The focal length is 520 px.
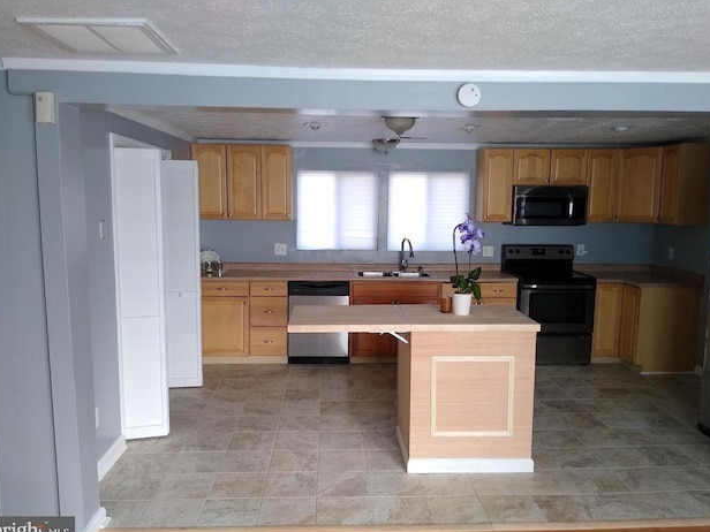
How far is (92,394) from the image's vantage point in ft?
8.46

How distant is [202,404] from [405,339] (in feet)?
6.39

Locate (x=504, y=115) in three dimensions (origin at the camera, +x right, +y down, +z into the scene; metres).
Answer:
(0.72, -0.72, 2.50)

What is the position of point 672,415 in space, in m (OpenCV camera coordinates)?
(2.45, 1.15, 3.99)

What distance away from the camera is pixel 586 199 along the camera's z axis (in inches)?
207

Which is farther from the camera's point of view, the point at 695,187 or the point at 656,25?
the point at 695,187

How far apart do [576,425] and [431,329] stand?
162 centimetres

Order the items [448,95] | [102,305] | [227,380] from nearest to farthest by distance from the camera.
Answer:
[448,95] < [102,305] < [227,380]

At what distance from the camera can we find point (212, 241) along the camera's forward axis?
553 centimetres

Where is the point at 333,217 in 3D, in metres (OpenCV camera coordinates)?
(-0.23, -0.52, 5.56)

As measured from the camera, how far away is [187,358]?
4.45 m

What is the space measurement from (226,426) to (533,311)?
305 centimetres

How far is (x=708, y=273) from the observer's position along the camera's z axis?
4.78 metres

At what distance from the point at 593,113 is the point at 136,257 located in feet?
9.32

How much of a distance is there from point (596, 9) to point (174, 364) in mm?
4013

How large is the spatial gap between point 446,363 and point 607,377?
2585 millimetres

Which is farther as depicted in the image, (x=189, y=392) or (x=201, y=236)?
(x=201, y=236)

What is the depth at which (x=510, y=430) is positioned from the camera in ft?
10.2

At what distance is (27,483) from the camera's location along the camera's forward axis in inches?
95.6

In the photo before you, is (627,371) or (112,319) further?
(627,371)

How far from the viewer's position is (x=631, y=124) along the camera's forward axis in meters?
4.09

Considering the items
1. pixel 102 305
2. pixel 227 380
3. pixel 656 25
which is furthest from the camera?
pixel 227 380

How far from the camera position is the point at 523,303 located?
507 cm
